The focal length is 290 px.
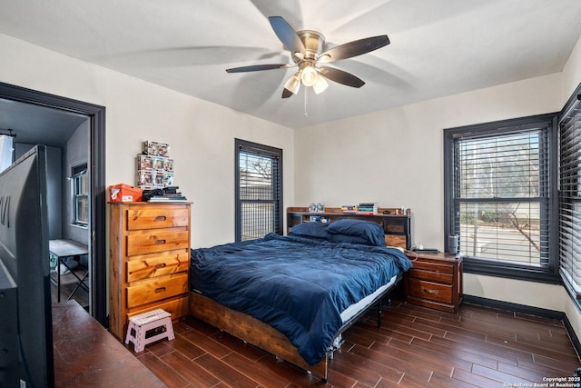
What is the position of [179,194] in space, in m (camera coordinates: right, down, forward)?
(-1.17, 0.01, 3.05)

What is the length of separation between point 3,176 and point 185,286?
102 inches

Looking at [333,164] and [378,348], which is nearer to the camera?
[378,348]

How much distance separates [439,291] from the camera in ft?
10.9

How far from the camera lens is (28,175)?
514 millimetres

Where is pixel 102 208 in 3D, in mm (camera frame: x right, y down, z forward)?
(-1874, 145, 2887)

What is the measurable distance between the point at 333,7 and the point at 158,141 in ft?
7.72

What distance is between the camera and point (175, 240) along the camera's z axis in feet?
9.66

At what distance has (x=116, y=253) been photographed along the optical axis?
2703 mm

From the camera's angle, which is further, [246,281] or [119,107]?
[119,107]

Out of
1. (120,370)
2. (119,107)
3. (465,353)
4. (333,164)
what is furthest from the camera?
(333,164)

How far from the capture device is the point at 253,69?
235 centimetres

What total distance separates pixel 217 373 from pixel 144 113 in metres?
2.71

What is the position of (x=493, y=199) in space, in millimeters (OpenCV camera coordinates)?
(2435, 65, 3482)

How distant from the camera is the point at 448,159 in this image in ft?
12.2

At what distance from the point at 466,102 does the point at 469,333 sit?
2.65 metres

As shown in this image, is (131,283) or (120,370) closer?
(120,370)

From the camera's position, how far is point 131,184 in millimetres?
3129

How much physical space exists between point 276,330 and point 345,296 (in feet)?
1.92

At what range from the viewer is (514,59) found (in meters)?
2.76

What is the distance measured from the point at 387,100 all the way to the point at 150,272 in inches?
136

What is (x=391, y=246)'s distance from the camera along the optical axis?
3.91 metres

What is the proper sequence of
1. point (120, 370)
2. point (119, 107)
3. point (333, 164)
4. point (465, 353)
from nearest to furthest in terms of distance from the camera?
1. point (120, 370)
2. point (465, 353)
3. point (119, 107)
4. point (333, 164)
